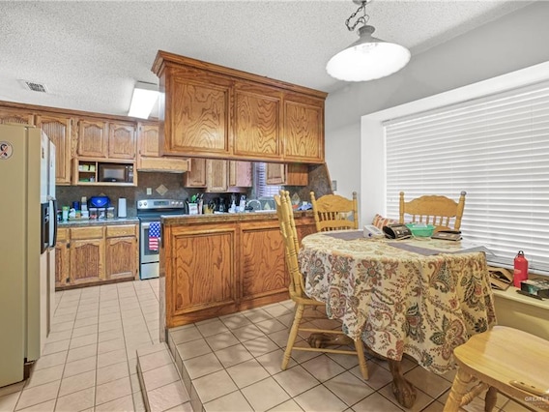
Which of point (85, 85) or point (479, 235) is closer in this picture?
point (479, 235)

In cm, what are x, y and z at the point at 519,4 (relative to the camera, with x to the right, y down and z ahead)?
(152, -125, 176)

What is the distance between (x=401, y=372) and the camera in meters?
1.58

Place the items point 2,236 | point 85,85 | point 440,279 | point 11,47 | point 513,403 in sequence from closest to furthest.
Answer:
point 440,279
point 513,403
point 2,236
point 11,47
point 85,85

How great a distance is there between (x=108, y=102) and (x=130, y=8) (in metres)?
2.05

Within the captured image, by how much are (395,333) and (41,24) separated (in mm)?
2885

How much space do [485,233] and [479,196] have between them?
0.99ft

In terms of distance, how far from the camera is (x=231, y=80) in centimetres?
271

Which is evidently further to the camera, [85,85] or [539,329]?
[85,85]

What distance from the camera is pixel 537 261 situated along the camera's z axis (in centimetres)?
201

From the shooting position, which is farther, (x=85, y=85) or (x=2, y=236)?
(x=85, y=85)

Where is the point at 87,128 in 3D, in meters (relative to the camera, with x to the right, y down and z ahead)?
(-2.66, -1.10, 3.93)

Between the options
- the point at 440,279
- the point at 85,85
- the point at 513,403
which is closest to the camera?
the point at 440,279

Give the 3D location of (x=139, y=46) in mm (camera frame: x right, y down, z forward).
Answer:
(-1071, -1260, 2201)

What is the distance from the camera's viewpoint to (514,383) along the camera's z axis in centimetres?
93

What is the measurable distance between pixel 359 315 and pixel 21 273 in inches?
83.5

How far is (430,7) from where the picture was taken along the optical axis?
1781 mm

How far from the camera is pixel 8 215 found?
5.80ft

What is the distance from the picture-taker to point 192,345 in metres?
1.99

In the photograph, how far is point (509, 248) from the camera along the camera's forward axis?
85.1 inches

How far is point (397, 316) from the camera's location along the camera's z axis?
1.24 meters

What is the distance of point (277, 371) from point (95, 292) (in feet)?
9.70

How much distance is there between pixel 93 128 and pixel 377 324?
440cm
